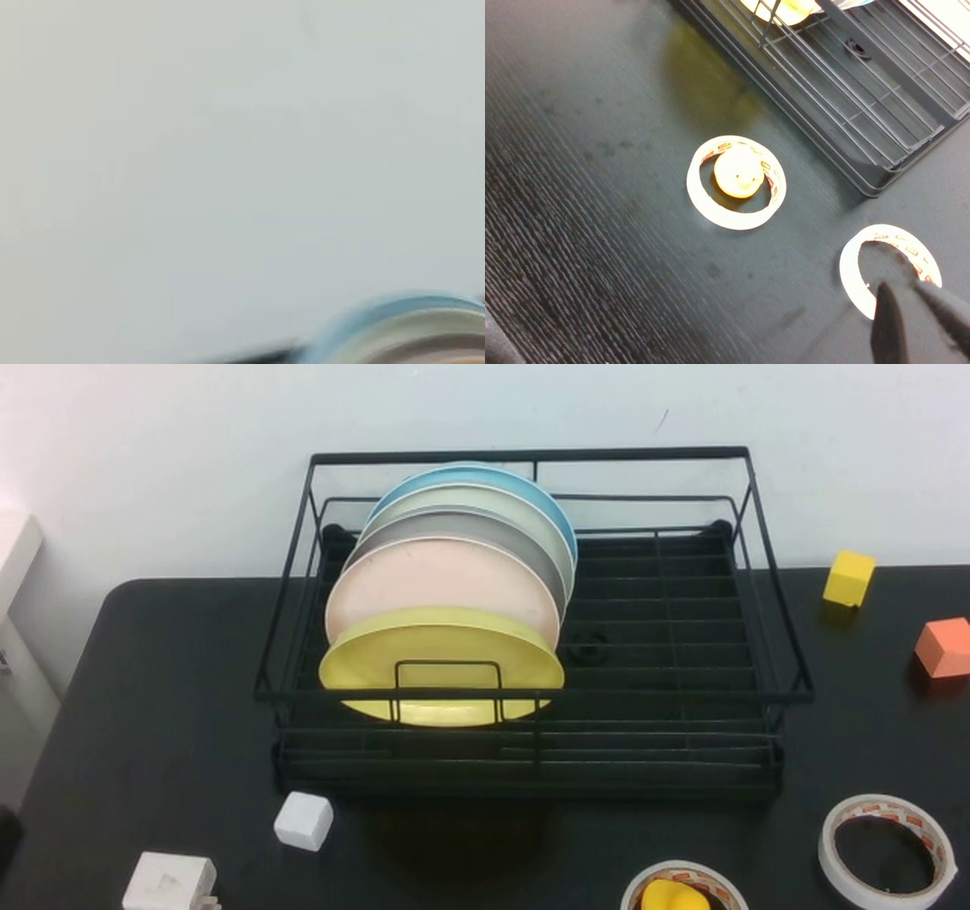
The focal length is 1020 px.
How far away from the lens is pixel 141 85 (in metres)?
0.575

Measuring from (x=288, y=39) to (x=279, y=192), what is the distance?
0.296 feet

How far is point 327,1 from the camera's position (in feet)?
1.933

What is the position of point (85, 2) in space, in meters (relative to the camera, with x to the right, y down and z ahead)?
(-0.083, -0.095, 0.557)

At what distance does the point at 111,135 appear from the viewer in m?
0.578

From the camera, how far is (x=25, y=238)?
0.581 m

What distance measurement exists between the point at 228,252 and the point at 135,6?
15.4cm

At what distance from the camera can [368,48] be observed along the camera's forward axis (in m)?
0.602

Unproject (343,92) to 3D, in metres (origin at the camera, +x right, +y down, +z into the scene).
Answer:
(0.059, -0.053, 0.605)

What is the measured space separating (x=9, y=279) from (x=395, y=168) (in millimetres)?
237

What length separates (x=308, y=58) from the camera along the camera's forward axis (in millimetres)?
595

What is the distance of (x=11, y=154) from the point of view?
0.567 meters

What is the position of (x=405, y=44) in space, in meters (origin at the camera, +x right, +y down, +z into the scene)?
(0.096, -0.081, 0.607)

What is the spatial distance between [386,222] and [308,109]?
0.294 ft

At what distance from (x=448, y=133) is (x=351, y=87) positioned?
0.233 ft

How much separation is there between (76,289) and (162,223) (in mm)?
63

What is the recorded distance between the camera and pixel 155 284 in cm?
60.6

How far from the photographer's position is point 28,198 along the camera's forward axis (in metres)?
0.576
